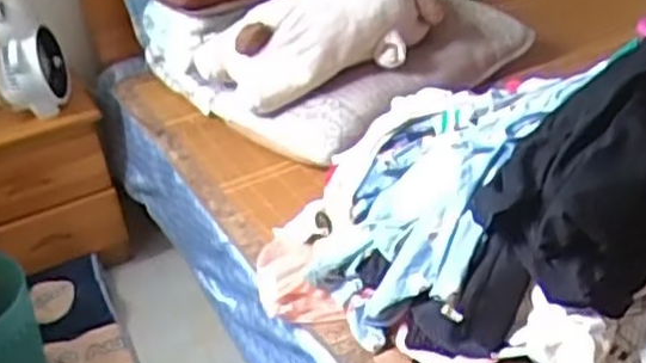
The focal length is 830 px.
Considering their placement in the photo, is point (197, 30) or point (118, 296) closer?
point (197, 30)

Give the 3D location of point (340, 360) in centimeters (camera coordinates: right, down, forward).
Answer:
(2.5, 24.9, 115.9)

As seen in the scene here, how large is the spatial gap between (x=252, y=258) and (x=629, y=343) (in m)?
0.641

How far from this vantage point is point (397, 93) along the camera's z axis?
1.647 m

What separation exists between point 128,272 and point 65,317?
175mm

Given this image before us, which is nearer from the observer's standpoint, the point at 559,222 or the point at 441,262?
the point at 559,222

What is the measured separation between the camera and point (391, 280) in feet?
3.787

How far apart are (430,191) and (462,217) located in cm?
10.8

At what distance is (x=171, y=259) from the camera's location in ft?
6.487

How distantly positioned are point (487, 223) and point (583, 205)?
11.9 centimetres

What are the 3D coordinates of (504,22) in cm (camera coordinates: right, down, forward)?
(41.2, -36.2, 187.3)

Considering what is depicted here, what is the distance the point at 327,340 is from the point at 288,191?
1.244 ft

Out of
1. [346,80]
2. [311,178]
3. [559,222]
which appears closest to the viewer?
[559,222]

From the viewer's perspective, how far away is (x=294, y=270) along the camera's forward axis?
1292 mm

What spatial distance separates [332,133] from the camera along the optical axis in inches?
61.31

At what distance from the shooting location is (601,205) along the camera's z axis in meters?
0.945

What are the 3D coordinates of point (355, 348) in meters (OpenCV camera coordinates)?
(0.045, 0.234, 1.168)

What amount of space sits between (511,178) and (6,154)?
1.187m

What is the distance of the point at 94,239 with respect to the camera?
6.784ft

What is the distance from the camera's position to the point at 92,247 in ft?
6.824

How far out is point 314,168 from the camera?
4.893 feet

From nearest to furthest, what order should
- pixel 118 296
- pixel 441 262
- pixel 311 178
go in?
pixel 441 262 → pixel 311 178 → pixel 118 296

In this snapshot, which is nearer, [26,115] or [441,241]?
[441,241]
